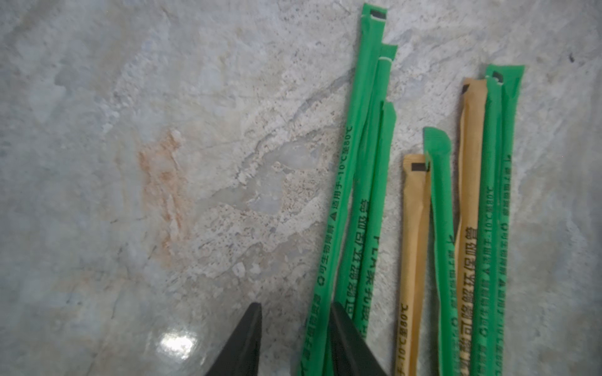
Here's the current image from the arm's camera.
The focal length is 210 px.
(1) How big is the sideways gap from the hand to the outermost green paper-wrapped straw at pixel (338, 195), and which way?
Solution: I'd say 2.0 centimetres to the right.
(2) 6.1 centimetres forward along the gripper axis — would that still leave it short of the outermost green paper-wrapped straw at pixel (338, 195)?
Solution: no
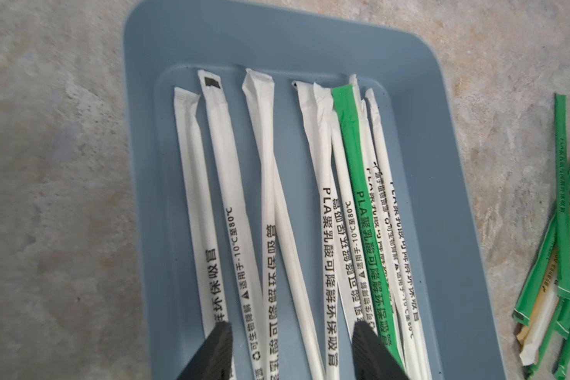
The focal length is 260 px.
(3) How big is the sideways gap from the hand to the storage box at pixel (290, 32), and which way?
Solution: I'd say 0.3 centimetres to the left.
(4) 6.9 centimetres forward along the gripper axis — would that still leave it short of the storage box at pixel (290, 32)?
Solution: yes
